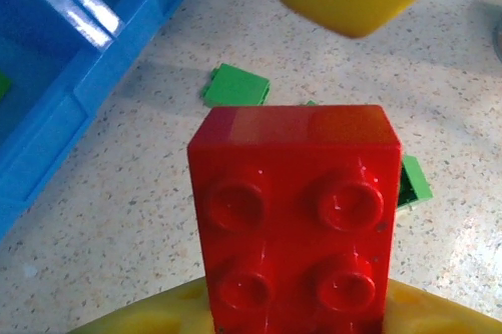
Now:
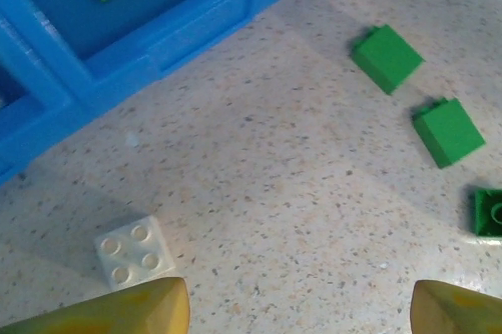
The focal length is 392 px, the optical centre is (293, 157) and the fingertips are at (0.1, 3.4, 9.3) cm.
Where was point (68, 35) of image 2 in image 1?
out of view
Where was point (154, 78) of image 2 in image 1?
[21, 208]
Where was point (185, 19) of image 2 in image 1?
[18, 148]
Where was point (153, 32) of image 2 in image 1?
out of view
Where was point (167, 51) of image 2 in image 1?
[21, 180]
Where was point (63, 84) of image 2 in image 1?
out of view
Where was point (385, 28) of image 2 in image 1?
[223, 67]
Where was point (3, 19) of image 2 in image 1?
out of view
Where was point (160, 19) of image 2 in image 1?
out of view
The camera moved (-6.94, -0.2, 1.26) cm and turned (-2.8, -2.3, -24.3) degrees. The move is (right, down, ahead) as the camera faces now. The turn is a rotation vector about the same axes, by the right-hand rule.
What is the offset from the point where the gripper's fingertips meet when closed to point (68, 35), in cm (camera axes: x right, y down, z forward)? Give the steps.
Match in image 1: out of view, so can't triangulate
Depth ≈ 24.3 cm
Right of the camera ≈ -14.1 cm
Down from the camera ≈ -7.7 cm
From the fingertips = (right, down, depth) − fingertips = (-14.1, -7.7, 24.3) − (0.1, 3.4, 9.3) = (-14.2, -11.1, 15.0) cm
Between the fingers? no
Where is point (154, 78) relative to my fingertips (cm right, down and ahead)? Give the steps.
Match in image 1: (21, 208)
Lens distortion: small
Without the rotation = (21, 208) rotated by (2.8, 2.3, 24.3) degrees = (50, 78)
Disparity in x = 50 − 154 = -104 px
Pixels from centre = 50 − 293 = -243 px
Depth = (focal length × move right − pixels from centre × move ahead) ÷ disparity = (392 × (-6.94) − (-243) × 1.26) ÷ (-104) = (-2720.48 − (-306.18)) ÷ (-104) = -2414.3 ÷ (-104) = 23.2 cm
Right of the camera = (x − centre x) × depth ÷ focal length = (154 − 293) × 23.2 ÷ 392 = -8.2 cm
Down from the camera = (y − centre y) × depth ÷ focal length = (78 − 157) × 23.2 ÷ 392 = -4.7 cm
From the fingertips = (right, down, depth) − fingertips = (-8.2, -4.7, 23.2) − (0.1, 3.4, 9.3) = (-8.3, -8.1, 13.9) cm
Between the fingers? no
